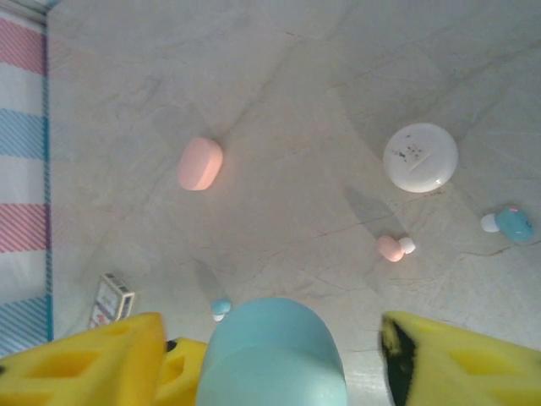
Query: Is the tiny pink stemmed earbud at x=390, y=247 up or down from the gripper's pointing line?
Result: down
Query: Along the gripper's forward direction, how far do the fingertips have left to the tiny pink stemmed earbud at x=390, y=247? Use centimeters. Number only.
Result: 14.2
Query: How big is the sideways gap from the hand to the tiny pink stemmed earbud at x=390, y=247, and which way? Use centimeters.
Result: right by 9.1
